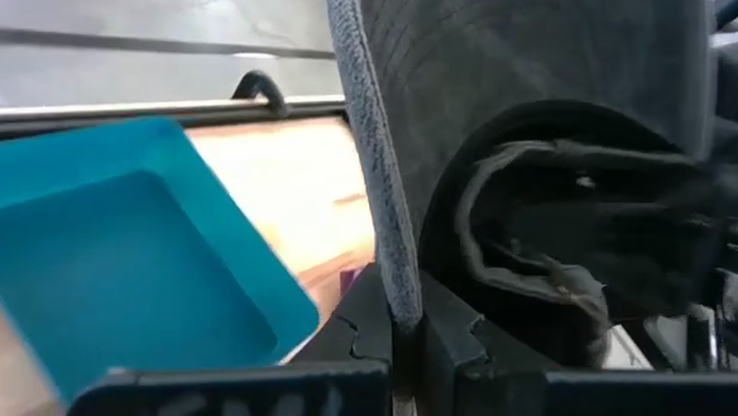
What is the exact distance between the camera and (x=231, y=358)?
0.355 m

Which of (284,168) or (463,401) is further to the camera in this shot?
(284,168)

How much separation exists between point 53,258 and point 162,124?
15.0cm

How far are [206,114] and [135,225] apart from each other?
6.67 inches

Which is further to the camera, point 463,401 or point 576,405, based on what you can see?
point 463,401

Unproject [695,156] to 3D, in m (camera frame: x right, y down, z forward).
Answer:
(0.122, -0.019, 0.154)

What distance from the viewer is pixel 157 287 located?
35.3 cm

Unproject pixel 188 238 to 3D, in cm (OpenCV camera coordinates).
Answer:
(-17.6, 3.0, 39.5)

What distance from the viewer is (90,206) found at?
1.179 feet

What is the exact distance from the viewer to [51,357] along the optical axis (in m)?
0.286

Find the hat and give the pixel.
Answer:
[391,278]

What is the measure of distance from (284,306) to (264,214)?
12.6 centimetres

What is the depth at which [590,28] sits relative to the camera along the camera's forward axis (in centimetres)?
15.1

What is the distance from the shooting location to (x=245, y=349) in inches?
14.42

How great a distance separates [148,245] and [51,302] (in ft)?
0.280

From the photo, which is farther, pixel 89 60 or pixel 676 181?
pixel 89 60

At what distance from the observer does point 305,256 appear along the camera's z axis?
1.516 ft

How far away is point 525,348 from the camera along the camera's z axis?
0.215 ft
